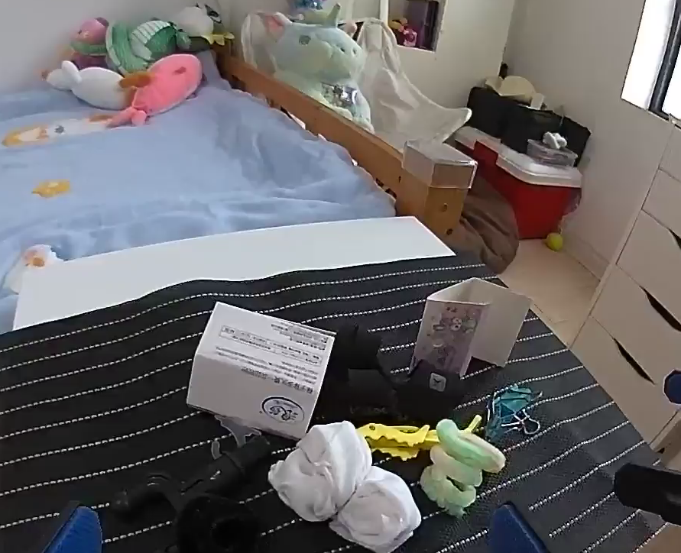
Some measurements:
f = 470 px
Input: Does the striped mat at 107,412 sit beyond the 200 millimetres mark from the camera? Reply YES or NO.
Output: YES
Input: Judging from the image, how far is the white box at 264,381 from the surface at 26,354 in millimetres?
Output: 180 millimetres
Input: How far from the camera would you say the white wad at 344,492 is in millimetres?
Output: 185 millimetres
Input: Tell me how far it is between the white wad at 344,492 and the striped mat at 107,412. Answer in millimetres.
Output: 147 millimetres
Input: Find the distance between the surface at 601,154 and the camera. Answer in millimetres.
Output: 1475 millimetres
